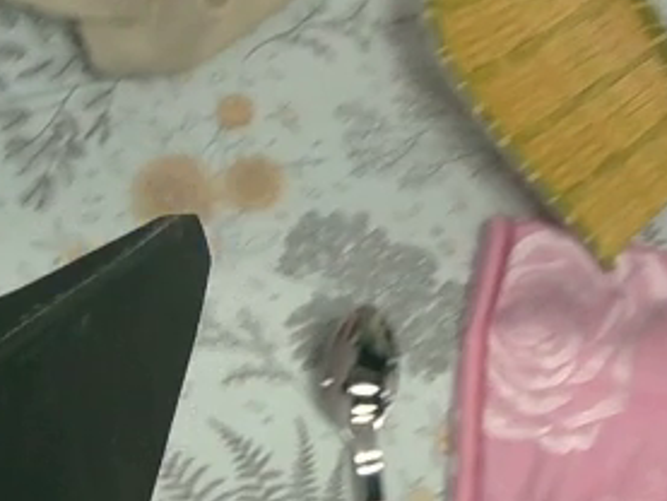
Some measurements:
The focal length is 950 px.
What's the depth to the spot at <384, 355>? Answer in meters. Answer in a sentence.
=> The range from the camera to the spot at <384, 355> is 0.480 m.
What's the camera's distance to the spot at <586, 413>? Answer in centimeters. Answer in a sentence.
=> Along the camera's viewing axis, the spot at <586, 413> is 54.1 cm out.
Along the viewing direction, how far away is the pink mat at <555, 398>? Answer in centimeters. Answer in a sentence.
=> Along the camera's viewing axis, the pink mat at <555, 398> is 53.5 cm out.
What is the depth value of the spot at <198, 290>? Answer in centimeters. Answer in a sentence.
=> The camera is separated from the spot at <198, 290> by 15.9 cm.
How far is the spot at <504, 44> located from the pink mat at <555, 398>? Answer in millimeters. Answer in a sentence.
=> The spot at <504, 44> and the pink mat at <555, 398> are 212 mm apart.
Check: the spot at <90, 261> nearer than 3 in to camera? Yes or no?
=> No.
